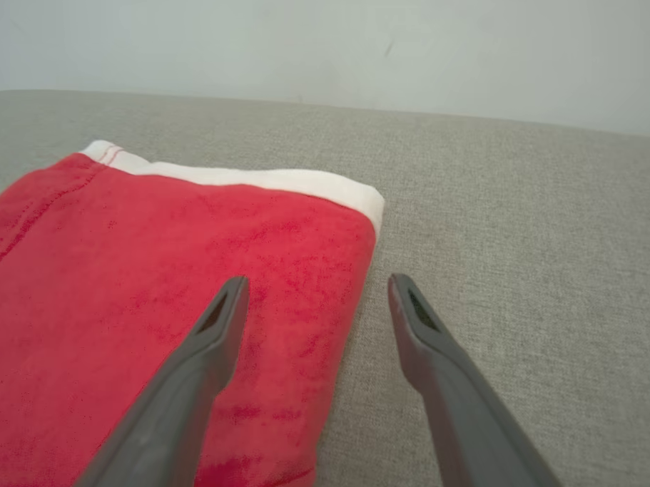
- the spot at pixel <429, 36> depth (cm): 37.0
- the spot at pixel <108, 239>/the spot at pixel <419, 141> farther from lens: spot at pixel <419, 141>
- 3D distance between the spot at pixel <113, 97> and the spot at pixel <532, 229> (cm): 35.9
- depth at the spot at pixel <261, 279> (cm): 11.9
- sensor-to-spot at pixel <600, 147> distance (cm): 24.7
